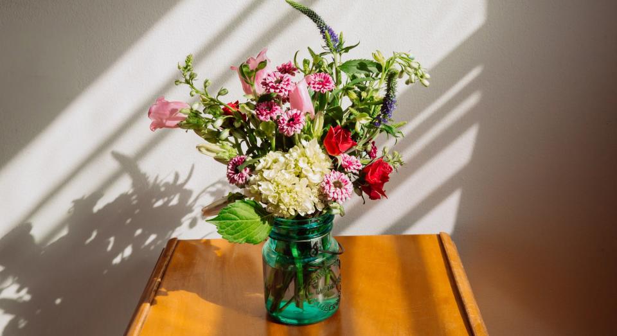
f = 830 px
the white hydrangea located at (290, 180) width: 0.4 feet
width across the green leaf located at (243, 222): 0.2 feet
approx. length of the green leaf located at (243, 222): 0.3 feet
